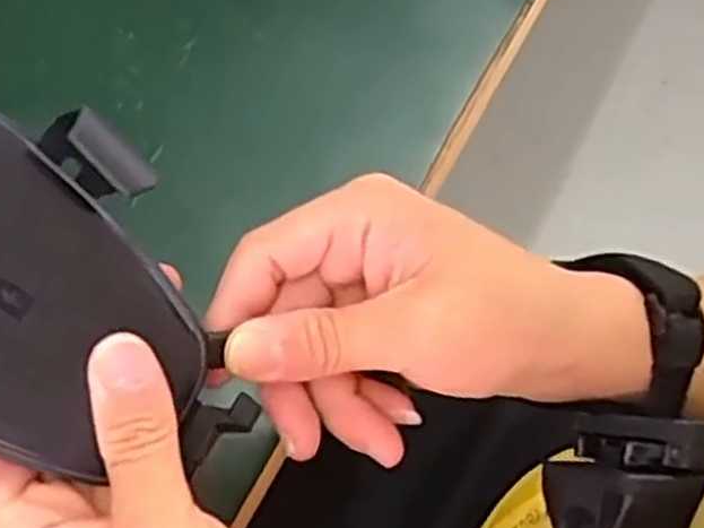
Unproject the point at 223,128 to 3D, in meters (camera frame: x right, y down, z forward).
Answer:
(-0.061, -0.063, 0.413)

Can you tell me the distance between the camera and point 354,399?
0.27 m

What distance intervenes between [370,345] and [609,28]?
5.297ft

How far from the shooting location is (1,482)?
216mm

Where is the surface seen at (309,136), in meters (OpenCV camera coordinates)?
(-0.022, -0.060, 0.424)

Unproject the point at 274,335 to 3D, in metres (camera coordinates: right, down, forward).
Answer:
(-0.023, 0.020, 0.254)

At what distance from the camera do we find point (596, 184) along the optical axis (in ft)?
4.91

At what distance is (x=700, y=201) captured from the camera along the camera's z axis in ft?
5.00

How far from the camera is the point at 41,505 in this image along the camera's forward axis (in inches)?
8.55

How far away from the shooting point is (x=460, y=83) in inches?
17.48

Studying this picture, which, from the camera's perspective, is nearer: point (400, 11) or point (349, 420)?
point (349, 420)

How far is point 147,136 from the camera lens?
40.1 cm

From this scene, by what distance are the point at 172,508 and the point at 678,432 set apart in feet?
0.54

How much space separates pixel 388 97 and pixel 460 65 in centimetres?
4.0

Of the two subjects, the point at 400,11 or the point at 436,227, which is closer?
the point at 436,227

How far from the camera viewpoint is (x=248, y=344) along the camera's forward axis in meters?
0.25

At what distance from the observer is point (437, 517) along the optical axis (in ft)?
1.77

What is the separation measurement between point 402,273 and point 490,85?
0.21m

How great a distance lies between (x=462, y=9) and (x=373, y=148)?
0.300ft

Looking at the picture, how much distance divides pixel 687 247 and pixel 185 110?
1.28 metres
